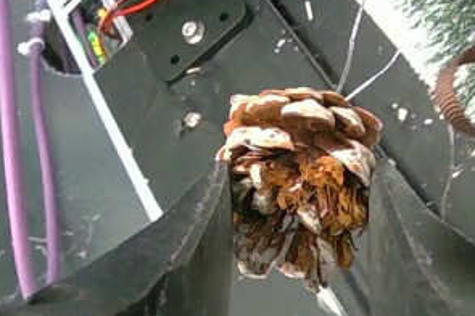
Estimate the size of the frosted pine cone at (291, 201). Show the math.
Physical size ~ 4.1 cm
Edge pixels: (281, 271), (308, 87)
Size in pixels = sqrt((308 - 281)**2 + (271 - 87)**2) = 186 px
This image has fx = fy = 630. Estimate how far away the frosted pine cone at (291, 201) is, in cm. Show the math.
Distance from the camera = focal length * physical size / size in pixels = 630 * 4.1 / 186 = 13.9 cm
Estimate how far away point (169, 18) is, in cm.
40.1
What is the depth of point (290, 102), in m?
0.143
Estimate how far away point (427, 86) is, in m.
0.329
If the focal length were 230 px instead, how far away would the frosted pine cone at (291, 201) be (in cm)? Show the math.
Distance from the camera = focal length * physical size / size in pixels = 230 * 4.1 / 186 = 5.1 cm
